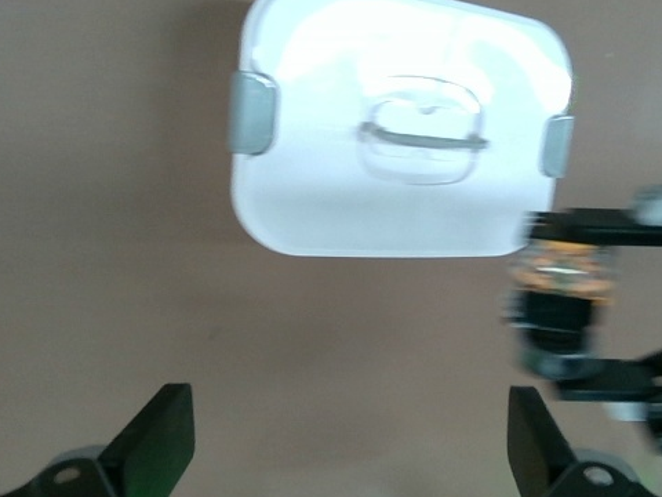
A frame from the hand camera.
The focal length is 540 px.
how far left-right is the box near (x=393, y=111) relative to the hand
right: 0.7 inches
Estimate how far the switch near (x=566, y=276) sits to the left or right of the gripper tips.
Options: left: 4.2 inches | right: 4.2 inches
right: 4.2 inches
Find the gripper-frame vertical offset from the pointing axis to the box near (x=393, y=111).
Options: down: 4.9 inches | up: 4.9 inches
up: 4.9 inches
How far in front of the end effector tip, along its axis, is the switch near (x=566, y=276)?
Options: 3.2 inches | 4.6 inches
4.6 inches
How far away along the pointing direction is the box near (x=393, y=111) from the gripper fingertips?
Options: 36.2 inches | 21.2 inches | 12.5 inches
12.5 inches
